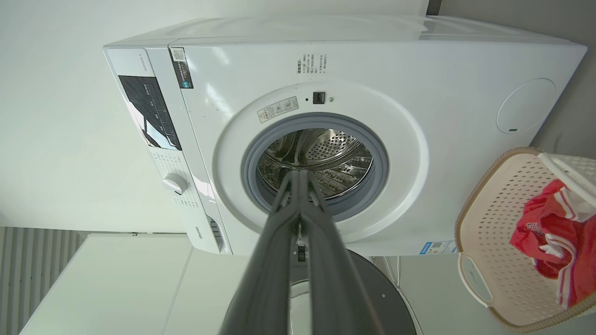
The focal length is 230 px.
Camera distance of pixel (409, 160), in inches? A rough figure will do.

About 20 inches.

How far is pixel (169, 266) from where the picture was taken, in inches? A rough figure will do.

Maybe 48 inches.

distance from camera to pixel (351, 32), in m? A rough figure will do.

Approximately 0.41 meters.

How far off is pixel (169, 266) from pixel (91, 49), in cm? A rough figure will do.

That's roughly 106 centimeters.

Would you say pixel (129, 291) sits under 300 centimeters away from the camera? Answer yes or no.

Yes.

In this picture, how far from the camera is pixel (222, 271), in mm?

I'd estimate 1187 millimeters.

